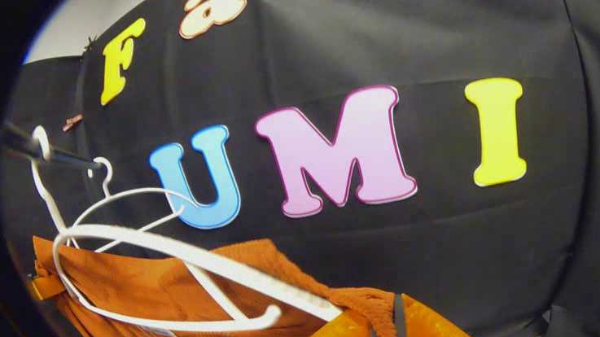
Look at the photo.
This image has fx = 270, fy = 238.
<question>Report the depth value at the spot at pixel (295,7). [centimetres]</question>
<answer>approx. 57.9 cm</answer>
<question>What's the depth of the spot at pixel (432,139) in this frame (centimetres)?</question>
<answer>approx. 56.1 cm</answer>
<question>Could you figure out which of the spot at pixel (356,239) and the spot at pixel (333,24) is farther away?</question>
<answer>the spot at pixel (356,239)</answer>
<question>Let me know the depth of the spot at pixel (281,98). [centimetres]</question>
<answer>approx. 64.3 cm</answer>
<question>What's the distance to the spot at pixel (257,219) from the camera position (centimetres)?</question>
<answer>approx. 73.7 cm</answer>
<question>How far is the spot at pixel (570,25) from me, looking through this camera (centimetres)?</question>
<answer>approx. 33.5 cm</answer>
